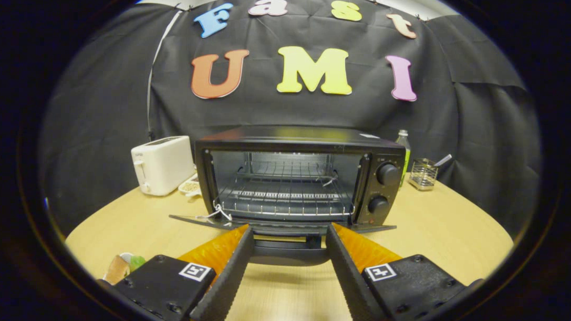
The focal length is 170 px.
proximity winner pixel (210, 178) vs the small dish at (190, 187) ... pixel (210, 178)
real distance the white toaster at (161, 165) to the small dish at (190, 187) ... 119 mm
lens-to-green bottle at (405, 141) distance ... 418 mm
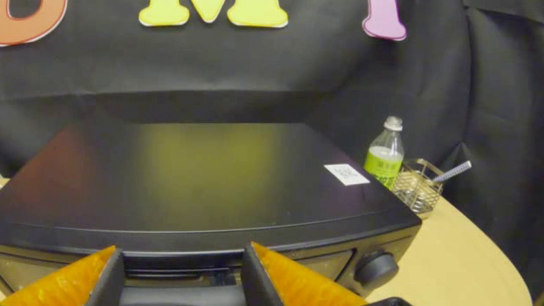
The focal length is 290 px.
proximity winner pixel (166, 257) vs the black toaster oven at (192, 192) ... pixel (166, 257)
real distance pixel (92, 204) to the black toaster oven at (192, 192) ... 71 mm
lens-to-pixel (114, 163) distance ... 218 mm
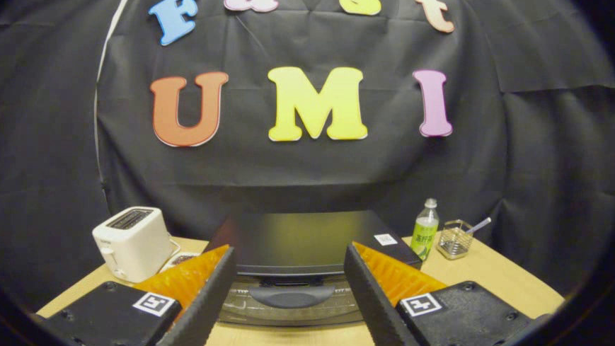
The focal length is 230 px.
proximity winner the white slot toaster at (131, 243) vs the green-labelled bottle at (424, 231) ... the white slot toaster
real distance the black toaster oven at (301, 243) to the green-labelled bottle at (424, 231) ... 328 mm
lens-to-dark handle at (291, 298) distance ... 244 mm
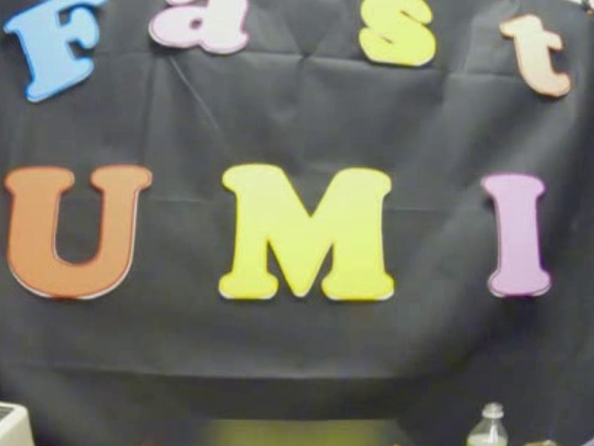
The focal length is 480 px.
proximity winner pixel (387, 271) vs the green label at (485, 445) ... the green label at (485, 445)
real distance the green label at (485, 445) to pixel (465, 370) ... 361 mm
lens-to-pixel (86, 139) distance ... 977 mm
